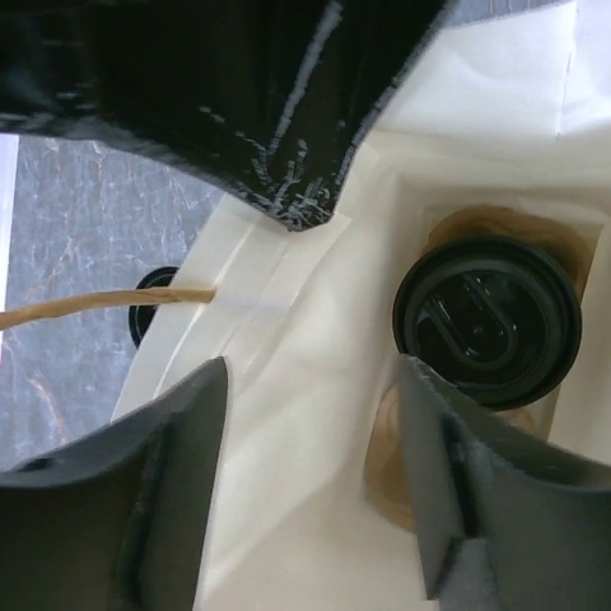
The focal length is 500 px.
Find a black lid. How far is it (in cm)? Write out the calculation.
Pixel: (485, 308)
Opposite edges: (415, 263), (569, 366)
Apparent span = √((569 - 415)² + (366 - 263)²) = 185 px
Actual span ≈ 8.4 cm
Distance = focal length × actual span / apparent span = 500 × 8.4 / 185 = 22.7 cm
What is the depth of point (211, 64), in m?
0.081
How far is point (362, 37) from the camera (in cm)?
9.5
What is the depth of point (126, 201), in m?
0.491
